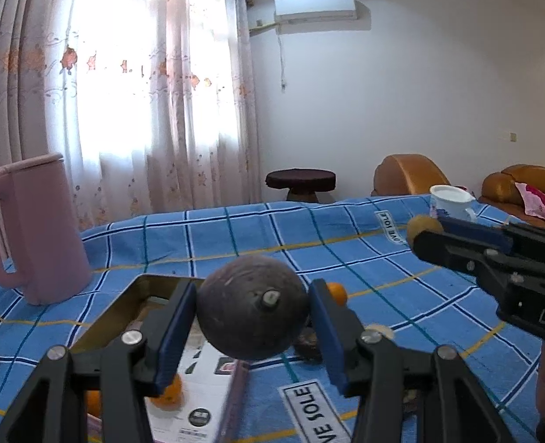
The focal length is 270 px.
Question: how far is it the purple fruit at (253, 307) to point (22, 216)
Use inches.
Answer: 14.3 in

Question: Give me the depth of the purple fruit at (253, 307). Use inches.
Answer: 3.8 in

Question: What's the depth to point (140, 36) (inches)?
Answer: 41.0 in

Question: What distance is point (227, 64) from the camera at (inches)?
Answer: 77.0 in

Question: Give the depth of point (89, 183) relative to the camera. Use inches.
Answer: 36.7 in

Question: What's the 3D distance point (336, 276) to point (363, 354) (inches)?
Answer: 12.4 in

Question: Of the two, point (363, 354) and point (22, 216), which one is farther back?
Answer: Point (22, 216)

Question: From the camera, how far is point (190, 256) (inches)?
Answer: 16.9 in

